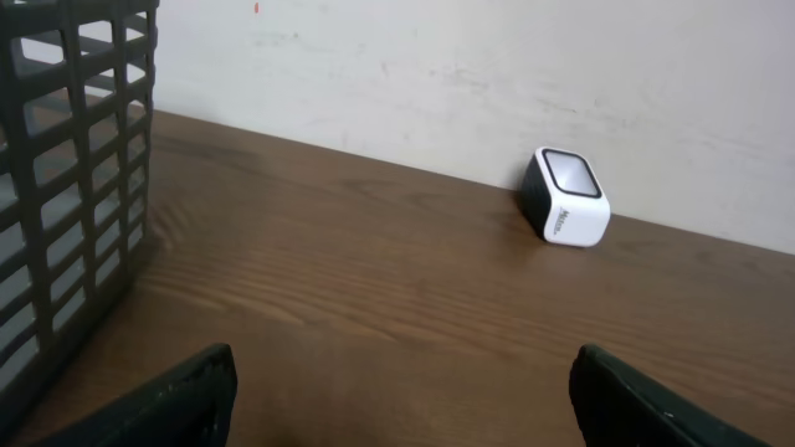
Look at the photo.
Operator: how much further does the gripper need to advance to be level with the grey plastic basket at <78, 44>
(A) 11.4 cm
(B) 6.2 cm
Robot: (A) 11.4 cm
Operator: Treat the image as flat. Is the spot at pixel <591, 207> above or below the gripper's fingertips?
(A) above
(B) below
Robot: (A) above
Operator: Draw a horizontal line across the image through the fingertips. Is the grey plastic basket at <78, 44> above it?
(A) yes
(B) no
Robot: (A) yes
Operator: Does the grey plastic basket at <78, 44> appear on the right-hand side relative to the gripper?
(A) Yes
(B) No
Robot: (B) No
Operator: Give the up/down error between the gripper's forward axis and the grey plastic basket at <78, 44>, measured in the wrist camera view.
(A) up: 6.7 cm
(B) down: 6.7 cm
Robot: (A) up: 6.7 cm
